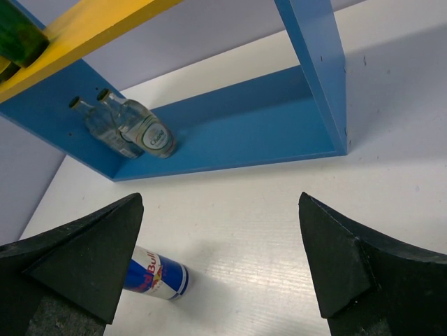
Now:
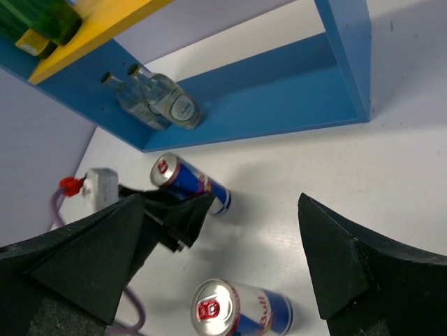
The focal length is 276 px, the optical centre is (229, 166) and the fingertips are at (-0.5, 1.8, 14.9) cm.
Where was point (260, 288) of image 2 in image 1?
out of view
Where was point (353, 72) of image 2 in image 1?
[328, 104]
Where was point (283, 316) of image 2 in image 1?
out of view
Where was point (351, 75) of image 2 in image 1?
[327, 107]
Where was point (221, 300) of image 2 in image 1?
out of view
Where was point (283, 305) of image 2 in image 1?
out of view
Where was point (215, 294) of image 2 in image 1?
out of view
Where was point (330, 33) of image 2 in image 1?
[303, 65]
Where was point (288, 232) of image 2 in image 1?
[264, 272]
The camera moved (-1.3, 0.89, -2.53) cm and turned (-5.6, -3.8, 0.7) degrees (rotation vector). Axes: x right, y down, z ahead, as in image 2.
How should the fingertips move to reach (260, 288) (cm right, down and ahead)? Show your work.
Match in image 1: out of view, so can't triangulate
Depth ≈ 31.2 cm
Right of the camera = (x - centre x) × depth / focal length = (260 - 229) × 31.2 / 276 = 3.5 cm
Down from the camera = (y - centre y) × depth / focal length = (288 - 166) × 31.2 / 276 = 13.8 cm
From the fingertips = (right, down, depth) - fingertips = (3.5, 13.8, 31.2) - (-0.5, 1.8, 14.9) = (4.0, 12.0, 16.3) cm
Between the fingers? no
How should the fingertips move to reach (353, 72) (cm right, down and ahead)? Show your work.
Match in image 1: (328, 104)
Lens distortion: small
With the camera's turn undone = (328, 104) rotated by (5.6, 3.8, -0.7) degrees = (351, 71)
Shift in x = 351 - 353 = -2 px, too small to triangulate
Depth ≈ 30.9 cm
Right of the camera ≈ 14.0 cm
Down from the camera ≈ -10.7 cm
From the fingertips = (right, down, depth) - fingertips = (14.0, -10.7, 30.9) - (-0.5, 1.8, 14.9) = (14.5, -12.5, 16.0) cm
Between the fingers? no
